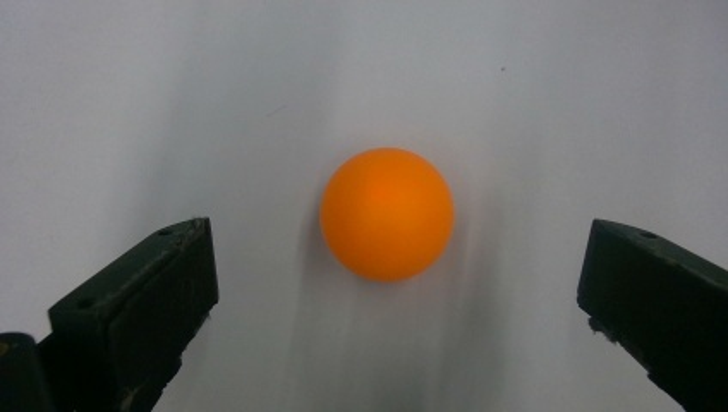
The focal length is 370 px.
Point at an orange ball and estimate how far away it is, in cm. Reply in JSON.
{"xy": [387, 213], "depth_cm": 10.1}
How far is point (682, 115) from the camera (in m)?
0.131
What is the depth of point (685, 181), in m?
0.128
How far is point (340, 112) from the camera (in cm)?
14.9
